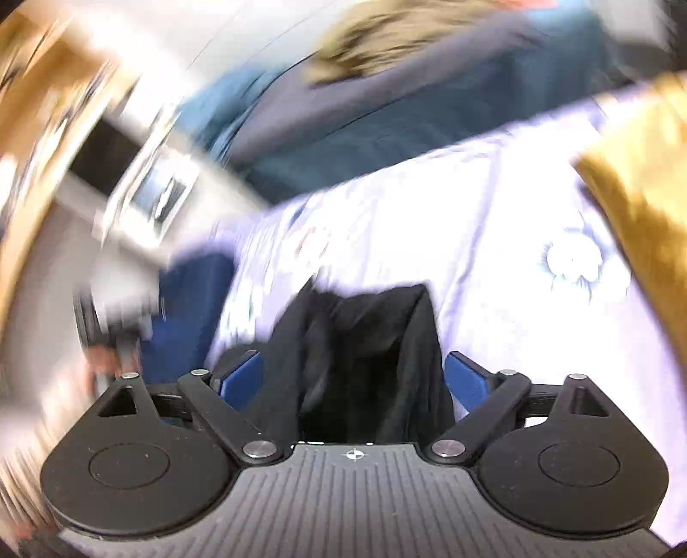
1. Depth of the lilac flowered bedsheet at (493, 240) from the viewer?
around 15.1 inches
